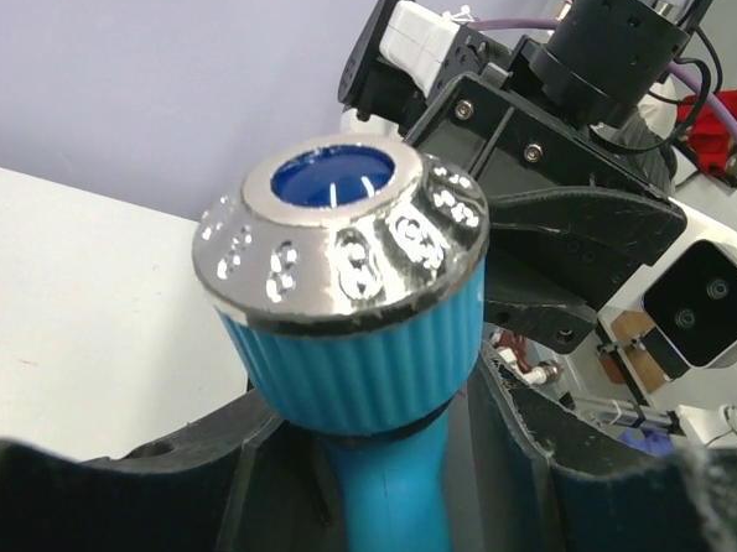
how far away is the point at (x=707, y=161) from the point at (x=612, y=180)
(in centimeters) Just the number.
265.4

Let me know the depth of the point at (x=138, y=241). (in centimeters) Just the number.
74.1

Measure the straight-line distance from the point at (x=659, y=72) to the point at (x=138, y=241). (in centimeters) Just the number.
66.7

Depth reading at the point at (x=659, y=72) in centimeters? Just the number.
24.0

The point at (x=730, y=186) — depth in centimeters? Just the number.
225.5

Which has the larger depth value, the point at (x=707, y=161) or the point at (x=561, y=390)?
point at (x=707, y=161)

